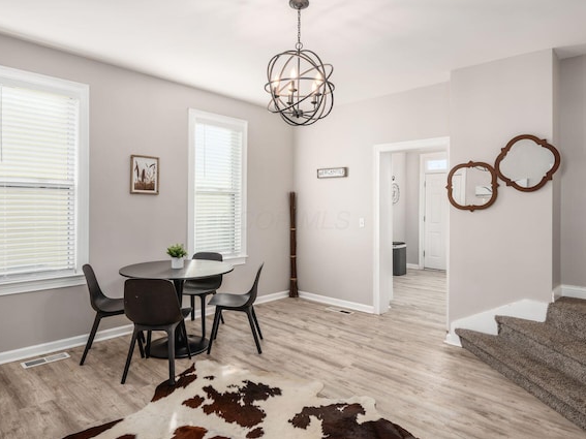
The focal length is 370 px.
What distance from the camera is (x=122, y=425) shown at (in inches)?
88.2

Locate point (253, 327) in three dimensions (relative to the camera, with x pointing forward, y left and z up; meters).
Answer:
(3.44, 0.36, -1.00)

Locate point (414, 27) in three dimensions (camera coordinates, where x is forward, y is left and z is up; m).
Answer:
(2.96, -0.96, 1.51)

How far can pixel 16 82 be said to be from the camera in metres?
3.16

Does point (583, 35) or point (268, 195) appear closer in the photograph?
point (583, 35)

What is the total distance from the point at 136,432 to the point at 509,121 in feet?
12.8

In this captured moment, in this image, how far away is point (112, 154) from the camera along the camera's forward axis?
375 cm

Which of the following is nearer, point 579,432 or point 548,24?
point 579,432

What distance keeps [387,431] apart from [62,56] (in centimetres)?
406

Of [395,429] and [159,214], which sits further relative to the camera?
[159,214]

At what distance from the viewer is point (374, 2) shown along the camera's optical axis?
2.60m

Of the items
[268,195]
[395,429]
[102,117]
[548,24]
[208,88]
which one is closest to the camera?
[395,429]

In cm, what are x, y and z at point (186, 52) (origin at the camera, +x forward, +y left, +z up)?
(342, 98, 154)

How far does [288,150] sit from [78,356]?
12.4ft

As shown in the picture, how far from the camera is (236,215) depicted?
5.01m

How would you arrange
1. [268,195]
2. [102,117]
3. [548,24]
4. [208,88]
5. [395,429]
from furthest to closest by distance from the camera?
[268,195]
[208,88]
[102,117]
[548,24]
[395,429]

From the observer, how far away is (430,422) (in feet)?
7.81

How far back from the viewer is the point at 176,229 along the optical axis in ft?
14.1

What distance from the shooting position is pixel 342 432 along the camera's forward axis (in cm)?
222

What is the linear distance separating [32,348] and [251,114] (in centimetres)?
364

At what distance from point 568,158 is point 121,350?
4560mm

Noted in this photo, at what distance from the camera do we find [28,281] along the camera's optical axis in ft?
10.6

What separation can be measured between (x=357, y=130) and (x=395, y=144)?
610mm
